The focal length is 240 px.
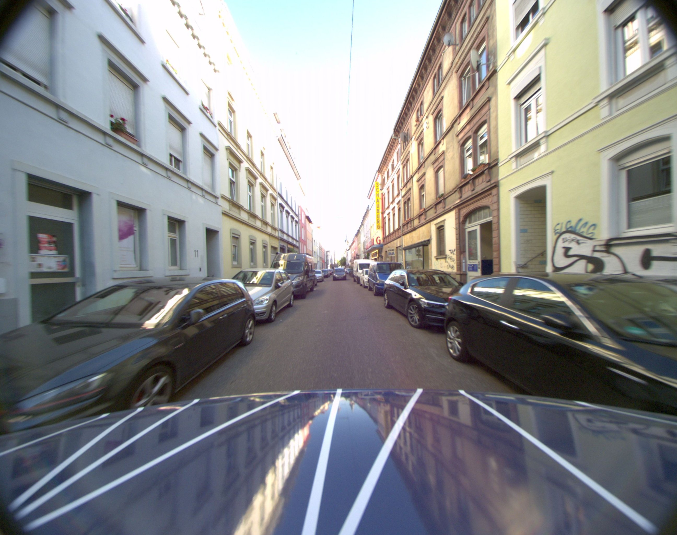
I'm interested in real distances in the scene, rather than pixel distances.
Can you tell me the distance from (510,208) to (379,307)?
5.86 meters

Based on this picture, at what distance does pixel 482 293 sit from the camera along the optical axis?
11.8 ft

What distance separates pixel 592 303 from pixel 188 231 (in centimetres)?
1107

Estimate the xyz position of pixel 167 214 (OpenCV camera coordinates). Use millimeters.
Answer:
(-5932, -1899, 8184)

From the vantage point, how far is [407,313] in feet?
19.9

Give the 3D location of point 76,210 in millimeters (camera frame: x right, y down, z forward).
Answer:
(-6171, -1391, 5574)

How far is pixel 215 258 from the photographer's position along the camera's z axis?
455 inches

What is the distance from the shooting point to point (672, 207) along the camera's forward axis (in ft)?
14.5

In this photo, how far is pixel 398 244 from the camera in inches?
953

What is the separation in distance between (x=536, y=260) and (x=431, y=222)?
7.69m

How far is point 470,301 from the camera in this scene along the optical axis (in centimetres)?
367

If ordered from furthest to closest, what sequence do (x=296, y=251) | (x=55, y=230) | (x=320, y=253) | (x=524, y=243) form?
(x=320, y=253), (x=296, y=251), (x=524, y=243), (x=55, y=230)

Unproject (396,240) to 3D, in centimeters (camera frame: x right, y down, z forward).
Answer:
(597, -314, 2508)

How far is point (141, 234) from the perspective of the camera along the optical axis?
716 cm

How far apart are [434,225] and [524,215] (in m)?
6.93

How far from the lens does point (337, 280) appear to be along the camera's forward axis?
2920 cm

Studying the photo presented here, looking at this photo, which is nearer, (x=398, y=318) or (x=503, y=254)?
(x=398, y=318)

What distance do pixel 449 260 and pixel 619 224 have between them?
777cm

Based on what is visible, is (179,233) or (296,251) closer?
(179,233)

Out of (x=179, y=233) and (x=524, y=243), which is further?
(x=179, y=233)

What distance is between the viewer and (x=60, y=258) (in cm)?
532

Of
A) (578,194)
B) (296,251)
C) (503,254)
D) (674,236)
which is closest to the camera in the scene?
(674,236)

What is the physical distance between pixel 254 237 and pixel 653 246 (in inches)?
672
